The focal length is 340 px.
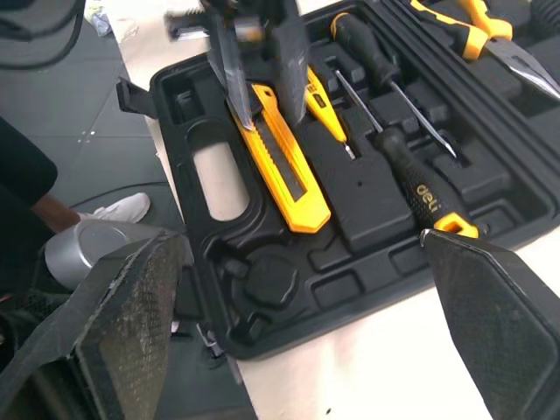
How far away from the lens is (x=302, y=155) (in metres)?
0.209

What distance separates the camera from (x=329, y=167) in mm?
209

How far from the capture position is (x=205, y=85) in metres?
0.264

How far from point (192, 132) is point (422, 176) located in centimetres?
15.2

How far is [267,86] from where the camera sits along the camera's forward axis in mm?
247

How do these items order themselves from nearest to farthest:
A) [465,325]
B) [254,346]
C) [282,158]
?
[465,325], [254,346], [282,158]

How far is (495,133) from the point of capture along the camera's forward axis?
0.198m

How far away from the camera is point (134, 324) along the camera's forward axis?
0.065 m

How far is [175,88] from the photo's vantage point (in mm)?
271

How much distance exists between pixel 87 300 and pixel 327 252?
0.145 m

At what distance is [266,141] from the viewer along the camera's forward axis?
8.50 inches

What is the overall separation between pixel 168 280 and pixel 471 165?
184mm

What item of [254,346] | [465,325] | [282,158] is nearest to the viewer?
[465,325]

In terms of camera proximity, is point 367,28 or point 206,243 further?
point 367,28

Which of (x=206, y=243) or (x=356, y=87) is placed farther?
(x=356, y=87)

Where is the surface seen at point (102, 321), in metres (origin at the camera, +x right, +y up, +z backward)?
(-0.030, -0.018, -0.057)

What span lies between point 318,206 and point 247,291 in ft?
0.205

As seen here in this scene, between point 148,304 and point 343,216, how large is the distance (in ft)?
0.449

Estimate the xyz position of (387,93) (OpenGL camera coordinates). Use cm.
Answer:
(7.5, 8.5, -24.1)

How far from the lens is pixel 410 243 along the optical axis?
193mm

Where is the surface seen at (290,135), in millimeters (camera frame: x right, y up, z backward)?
(6, 49, -215)

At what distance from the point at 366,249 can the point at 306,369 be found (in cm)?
7.2

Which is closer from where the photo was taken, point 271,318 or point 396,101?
point 271,318
